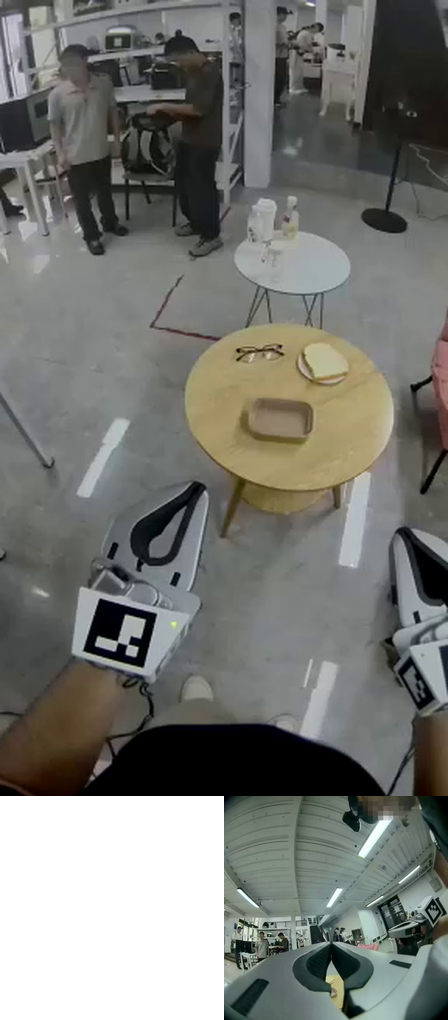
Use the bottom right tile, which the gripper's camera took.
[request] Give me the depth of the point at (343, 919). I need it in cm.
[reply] 507.8 cm
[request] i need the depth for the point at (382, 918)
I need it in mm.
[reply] 4845 mm
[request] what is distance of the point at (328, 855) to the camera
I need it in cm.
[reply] 131.1 cm
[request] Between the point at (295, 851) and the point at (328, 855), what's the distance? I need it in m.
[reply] 0.749 m
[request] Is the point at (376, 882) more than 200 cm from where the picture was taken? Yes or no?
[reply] yes
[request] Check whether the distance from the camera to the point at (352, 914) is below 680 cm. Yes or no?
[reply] yes
